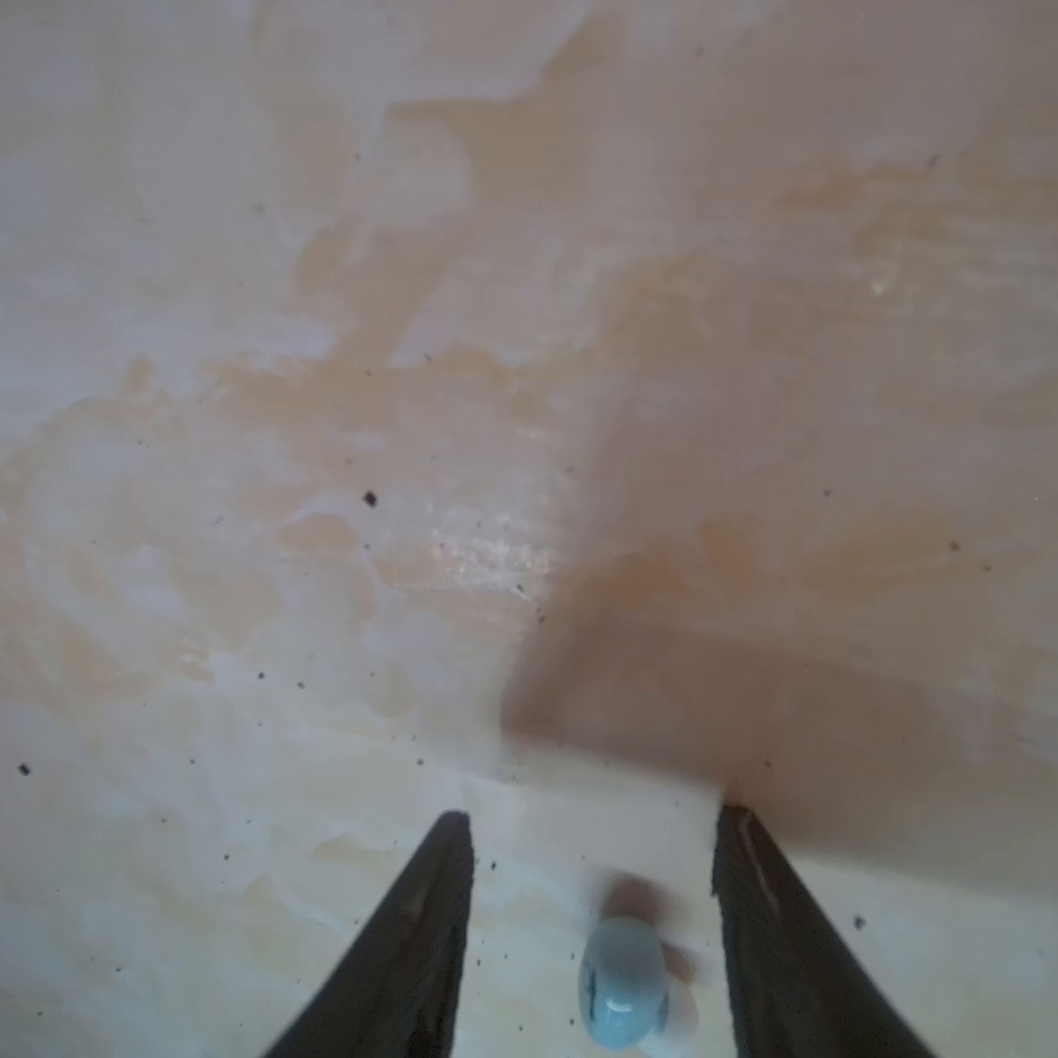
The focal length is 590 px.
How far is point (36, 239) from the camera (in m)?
0.089
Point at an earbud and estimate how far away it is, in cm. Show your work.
Location: (623, 988)
Endpoints: (578, 983), (669, 983)
Size in pixels = 669 - 578 = 91 px
Actual size ≈ 1.6 cm
Depth = focal length · actual size / size in pixels = 590 · 1.6 / 91 = 10.4 cm
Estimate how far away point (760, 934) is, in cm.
7.9
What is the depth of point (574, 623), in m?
0.092
